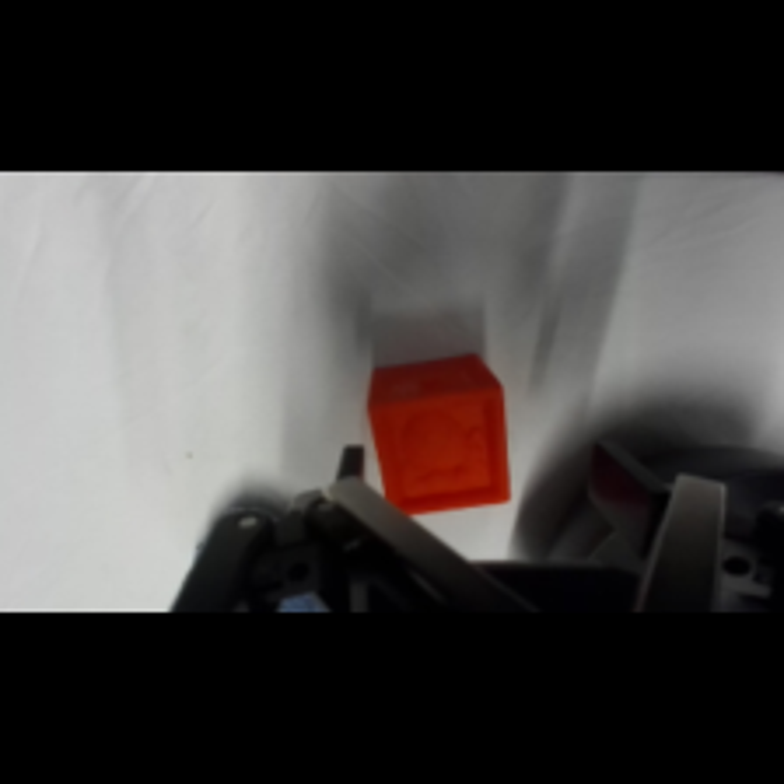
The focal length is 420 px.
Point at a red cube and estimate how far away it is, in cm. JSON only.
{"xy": [439, 428], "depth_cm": 17.9}
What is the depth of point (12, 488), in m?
0.231
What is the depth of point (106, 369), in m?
0.212
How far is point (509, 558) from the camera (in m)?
0.252
